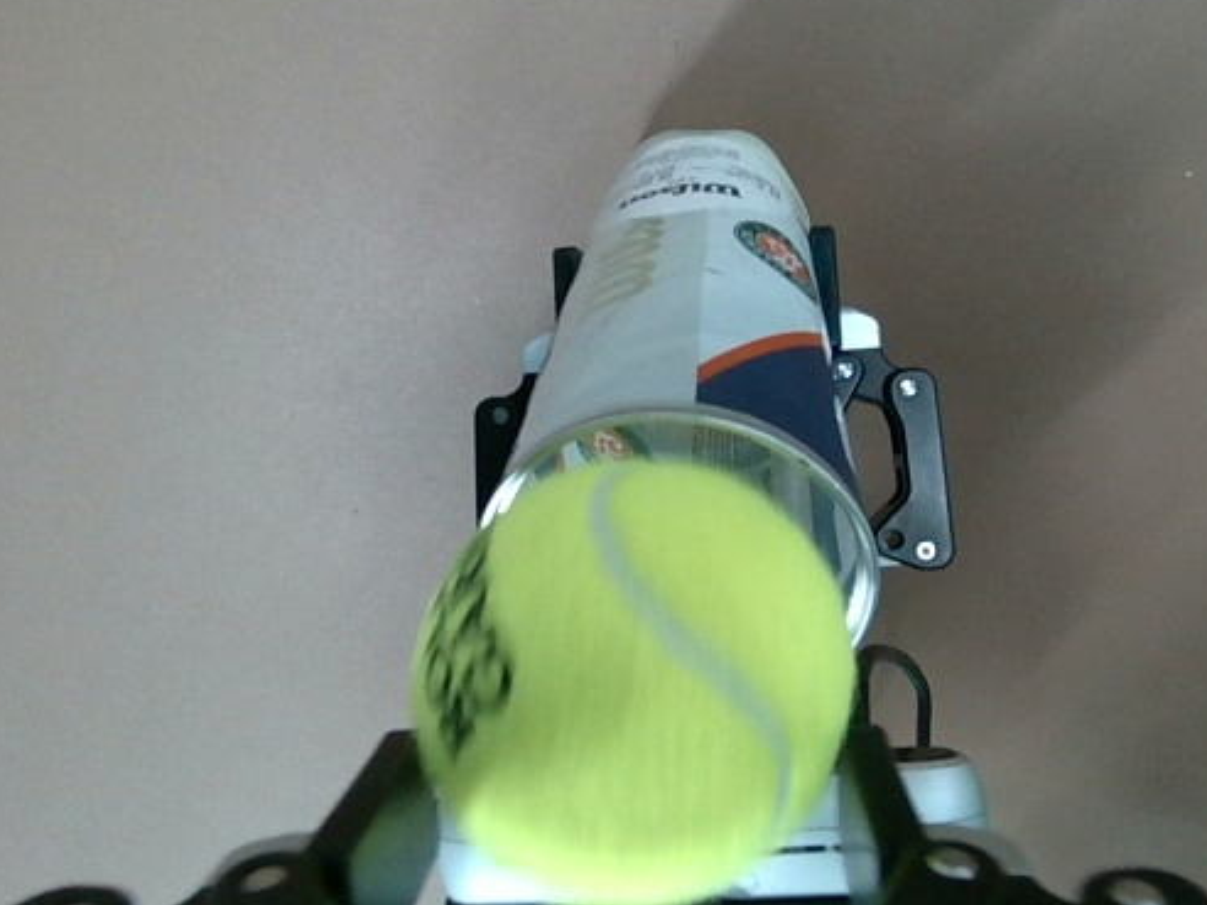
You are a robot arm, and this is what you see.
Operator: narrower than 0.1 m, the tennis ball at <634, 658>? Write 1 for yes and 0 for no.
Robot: 1
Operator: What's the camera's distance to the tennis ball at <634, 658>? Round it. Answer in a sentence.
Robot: The distance from the camera to the tennis ball at <634, 658> is 13 cm.
